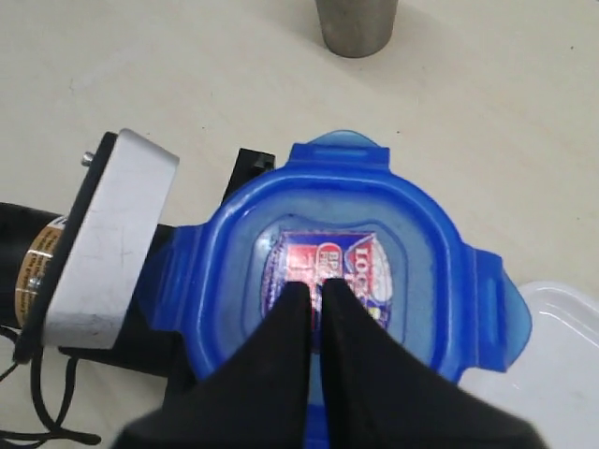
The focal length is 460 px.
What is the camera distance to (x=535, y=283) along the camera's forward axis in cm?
29.7

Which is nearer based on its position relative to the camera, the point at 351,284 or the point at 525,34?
the point at 351,284

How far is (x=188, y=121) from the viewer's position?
0.397m

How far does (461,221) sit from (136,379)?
24.5cm

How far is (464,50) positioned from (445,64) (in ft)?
0.073

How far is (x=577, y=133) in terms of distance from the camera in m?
0.349

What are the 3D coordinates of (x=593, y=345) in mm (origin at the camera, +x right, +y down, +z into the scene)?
(179, 85, 282)

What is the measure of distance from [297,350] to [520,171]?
311 millimetres

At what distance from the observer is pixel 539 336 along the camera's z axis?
28.9cm

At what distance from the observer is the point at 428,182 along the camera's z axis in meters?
0.345

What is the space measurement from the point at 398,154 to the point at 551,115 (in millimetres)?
121

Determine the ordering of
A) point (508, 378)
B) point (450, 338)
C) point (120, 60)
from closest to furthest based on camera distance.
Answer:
point (450, 338), point (508, 378), point (120, 60)

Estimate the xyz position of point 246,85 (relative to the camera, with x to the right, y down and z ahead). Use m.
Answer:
(-0.046, -0.106, 0.407)

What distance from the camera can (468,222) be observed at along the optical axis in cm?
32.8

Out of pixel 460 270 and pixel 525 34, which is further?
pixel 525 34

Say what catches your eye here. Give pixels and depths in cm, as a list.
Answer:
- blue lid [422,242]: 13.4 cm
- cup [356,24]: 37.0 cm

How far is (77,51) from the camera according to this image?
1.476ft

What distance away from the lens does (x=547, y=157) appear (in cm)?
34.3
